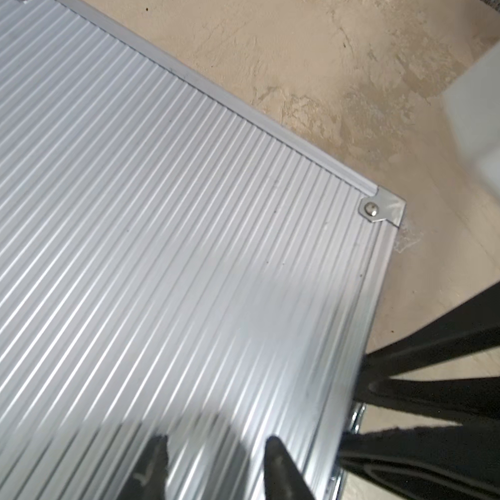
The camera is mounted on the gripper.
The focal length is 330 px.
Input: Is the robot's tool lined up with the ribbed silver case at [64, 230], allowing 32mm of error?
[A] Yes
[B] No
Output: B
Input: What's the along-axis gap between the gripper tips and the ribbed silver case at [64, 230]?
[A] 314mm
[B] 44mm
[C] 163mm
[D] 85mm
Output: B
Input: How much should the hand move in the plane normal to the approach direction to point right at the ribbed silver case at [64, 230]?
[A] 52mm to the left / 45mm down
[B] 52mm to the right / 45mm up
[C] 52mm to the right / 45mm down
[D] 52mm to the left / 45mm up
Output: D
